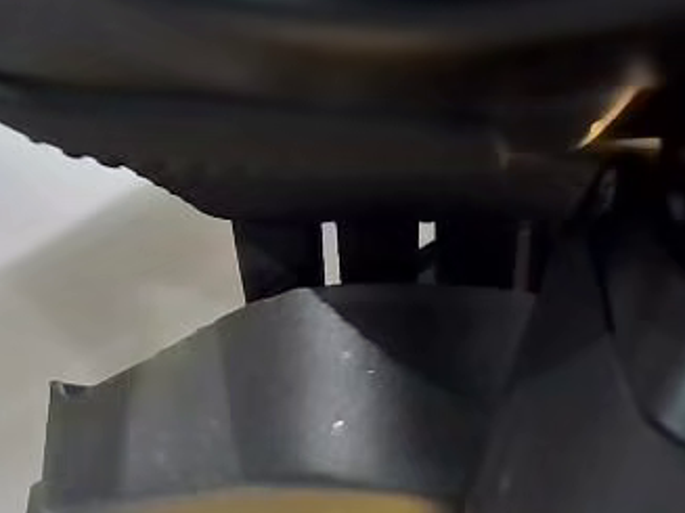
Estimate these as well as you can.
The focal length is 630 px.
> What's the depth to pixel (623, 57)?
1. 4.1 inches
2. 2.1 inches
2
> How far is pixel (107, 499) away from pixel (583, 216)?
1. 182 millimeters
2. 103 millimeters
2
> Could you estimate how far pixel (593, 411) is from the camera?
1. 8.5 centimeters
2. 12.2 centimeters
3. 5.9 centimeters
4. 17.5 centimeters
3
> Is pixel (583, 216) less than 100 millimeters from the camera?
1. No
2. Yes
2
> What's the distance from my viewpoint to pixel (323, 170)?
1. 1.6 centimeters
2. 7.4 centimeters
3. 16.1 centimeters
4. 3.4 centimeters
2
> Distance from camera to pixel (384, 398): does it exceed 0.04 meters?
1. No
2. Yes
2
